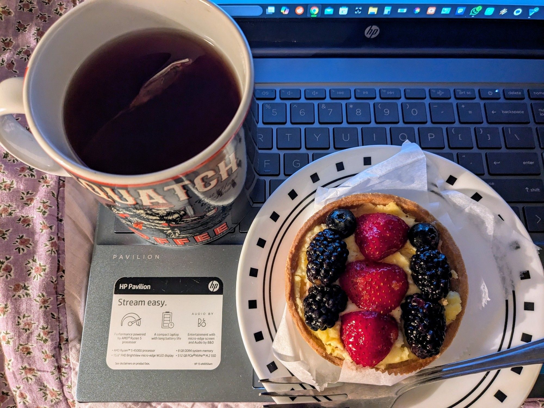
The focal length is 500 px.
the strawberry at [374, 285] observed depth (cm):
25.4
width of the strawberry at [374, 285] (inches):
1.0
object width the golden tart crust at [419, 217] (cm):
9.6
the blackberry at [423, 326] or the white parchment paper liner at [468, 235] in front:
blackberry
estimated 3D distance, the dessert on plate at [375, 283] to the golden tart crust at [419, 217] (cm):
5.0
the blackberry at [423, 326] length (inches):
1.3
